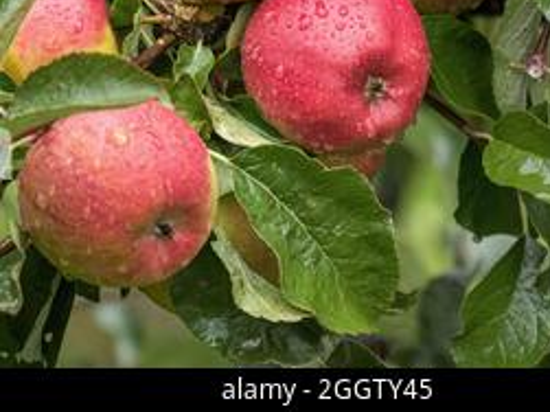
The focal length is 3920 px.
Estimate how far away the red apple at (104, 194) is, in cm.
142.8
